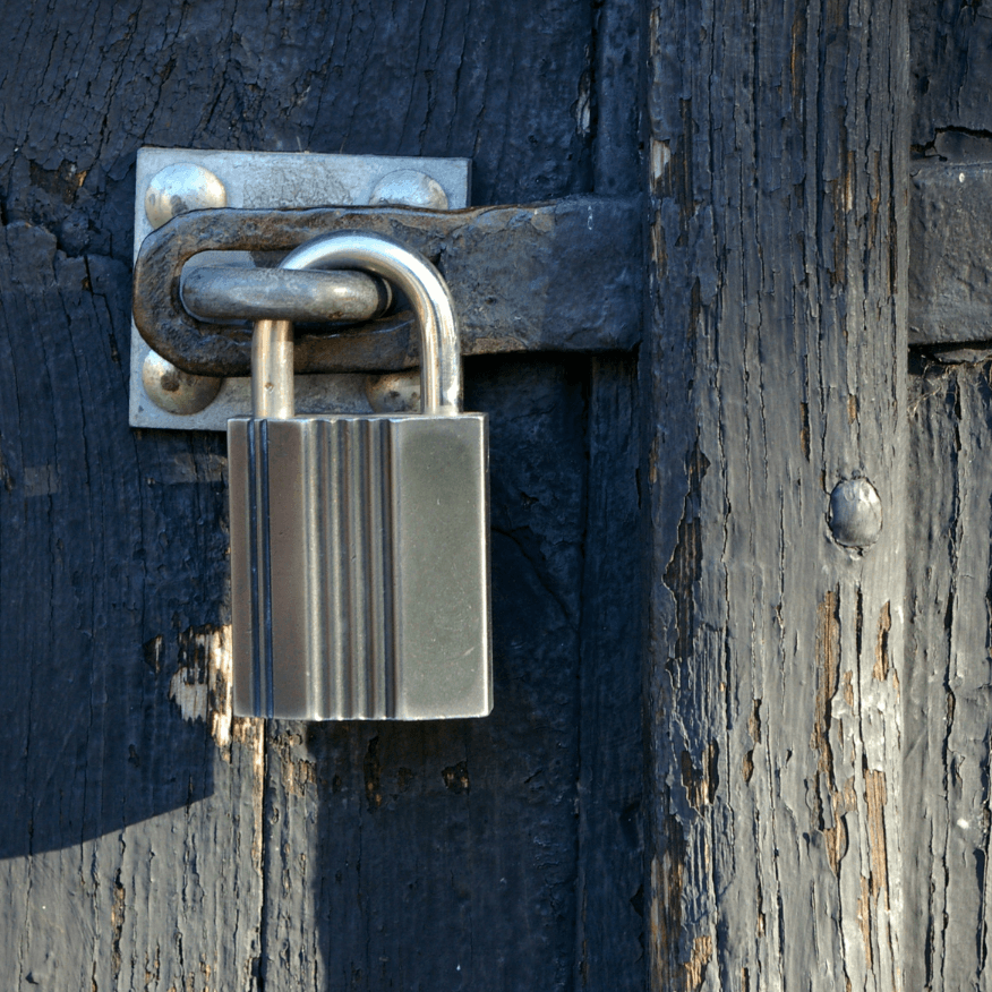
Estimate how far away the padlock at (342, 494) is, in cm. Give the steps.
Edges: (351, 233), (364, 719)
Physical size ≈ 9.1 cm
Apparent size = √((364 - 351)² + (719 - 233)²) = 486 px
Focal length ≈ 3490 px
Depth = focal length × physical size / apparent size = 3490 × 9.1 / 486 = 65.3 cm
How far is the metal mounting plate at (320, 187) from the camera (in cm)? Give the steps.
Edges: (137, 198), (468, 198)
Physical size ≈ 6.5 cm
Apparent size = 468 - 137 = 331 px
Depth = focal length × physical size / apparent size = 3490 × 6.5 / 331 = 68.5 cm
